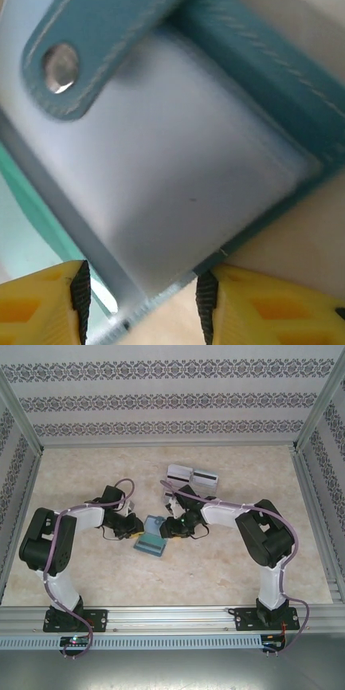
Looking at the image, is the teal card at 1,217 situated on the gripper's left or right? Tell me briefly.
Hmm, left.
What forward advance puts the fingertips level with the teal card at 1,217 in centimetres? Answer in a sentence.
That'd be 3.5 cm.
